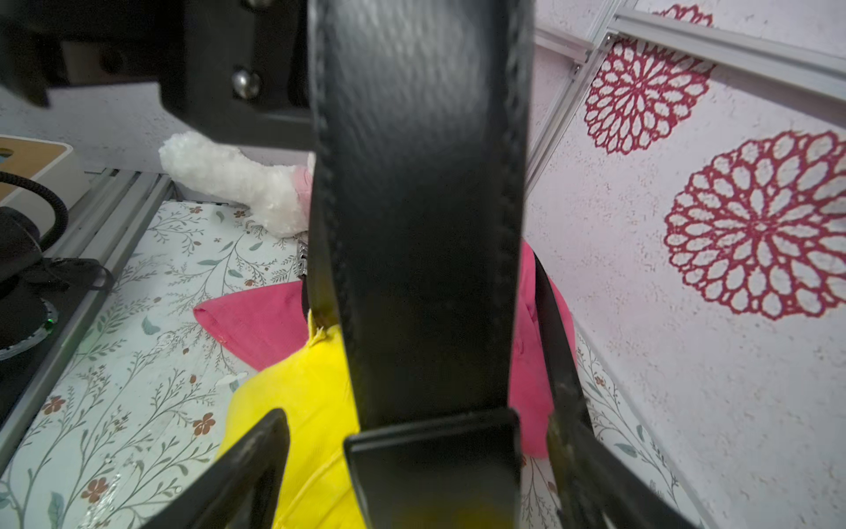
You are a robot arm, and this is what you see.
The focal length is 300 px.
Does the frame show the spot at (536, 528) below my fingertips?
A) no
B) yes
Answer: B) yes
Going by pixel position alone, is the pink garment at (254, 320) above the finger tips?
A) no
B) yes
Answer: B) yes
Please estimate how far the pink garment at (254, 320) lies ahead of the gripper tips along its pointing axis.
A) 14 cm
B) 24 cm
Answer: B) 24 cm
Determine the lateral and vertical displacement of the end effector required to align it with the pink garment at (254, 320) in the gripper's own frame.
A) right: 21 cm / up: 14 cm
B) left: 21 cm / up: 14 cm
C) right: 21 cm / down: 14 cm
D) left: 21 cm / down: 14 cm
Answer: D) left: 21 cm / down: 14 cm
